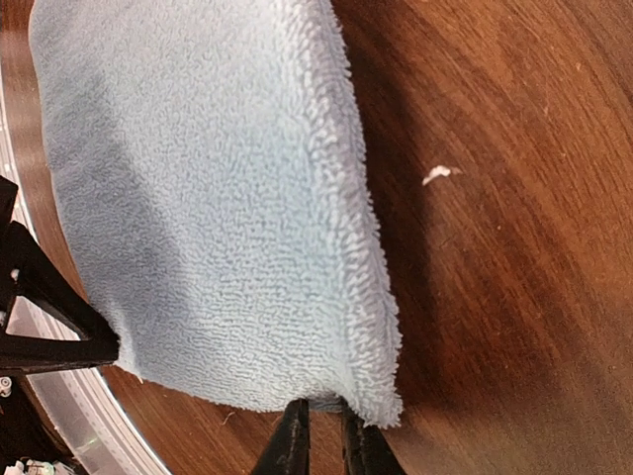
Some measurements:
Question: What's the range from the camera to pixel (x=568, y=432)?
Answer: 2.6 inches

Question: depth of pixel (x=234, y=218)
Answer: 3.5 inches

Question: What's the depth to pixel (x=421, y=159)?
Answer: 2.8 inches

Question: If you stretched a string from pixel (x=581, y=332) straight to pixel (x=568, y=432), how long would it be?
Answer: 1.3 inches

